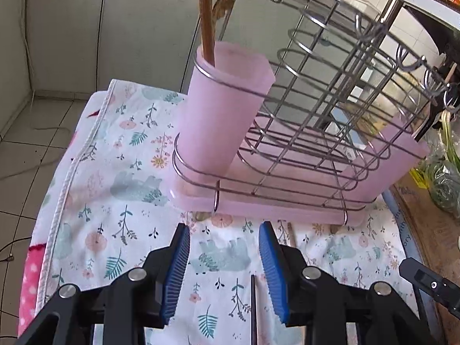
the pink cup breadth: 54 millimeters
which farther the floral cloth at x=114, y=214 or the pink cup: The floral cloth
